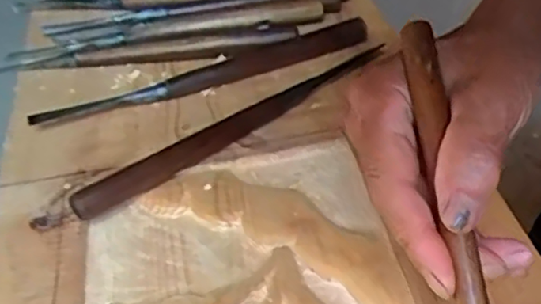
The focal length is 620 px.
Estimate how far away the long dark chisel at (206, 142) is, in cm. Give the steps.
Opposite edges: (69, 207), (376, 56)
Actual size ~ 23.5 cm
Apparent size = sqrt((376 - 69)**2 + (207 - 56)**2) = 342 px
Distance from the camera = focal length * actual size / apparent size = 620 * 23.5 / 342 = 42.6 cm
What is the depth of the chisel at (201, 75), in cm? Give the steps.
Opposite edges: (31, 125), (364, 23)
Actual size ~ 26.2 cm
Apparent size = sqrt((364 - 31)**2 + (125 - 23)**2) = 348 px
Distance from the camera = focal length * actual size / apparent size = 620 * 26.2 / 348 = 46.7 cm
